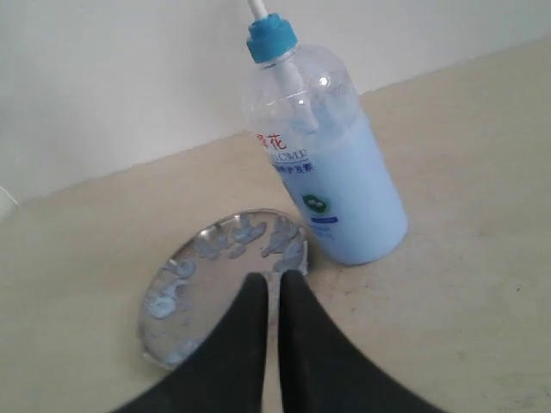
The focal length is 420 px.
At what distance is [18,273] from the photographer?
0.743 m

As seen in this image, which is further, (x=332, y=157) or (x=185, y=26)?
(x=185, y=26)

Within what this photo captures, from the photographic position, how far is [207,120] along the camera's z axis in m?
0.766

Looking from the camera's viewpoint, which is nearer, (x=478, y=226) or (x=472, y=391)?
(x=472, y=391)

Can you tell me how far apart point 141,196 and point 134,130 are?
14.7 centimetres

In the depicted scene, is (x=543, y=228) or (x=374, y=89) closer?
(x=543, y=228)

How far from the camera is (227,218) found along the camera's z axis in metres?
0.521

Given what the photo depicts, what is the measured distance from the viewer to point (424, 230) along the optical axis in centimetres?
37.9

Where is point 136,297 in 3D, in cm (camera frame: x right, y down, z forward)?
(-16.5, 13.0, 51.2)

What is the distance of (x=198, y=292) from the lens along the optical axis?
0.462 m

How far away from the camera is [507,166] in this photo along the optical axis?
0.396 metres

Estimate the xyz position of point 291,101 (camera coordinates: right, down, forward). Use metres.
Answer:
(0.013, -0.063, 0.307)

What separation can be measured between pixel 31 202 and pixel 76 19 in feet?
1.760

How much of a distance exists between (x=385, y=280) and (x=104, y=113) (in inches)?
25.79

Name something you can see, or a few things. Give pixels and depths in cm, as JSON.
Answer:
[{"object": "bottle", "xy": [331, 172], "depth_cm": 32.7}]

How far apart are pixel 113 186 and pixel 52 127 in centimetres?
16.9

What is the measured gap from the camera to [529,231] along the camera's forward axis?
1.073 ft

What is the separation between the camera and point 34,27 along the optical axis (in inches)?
28.62
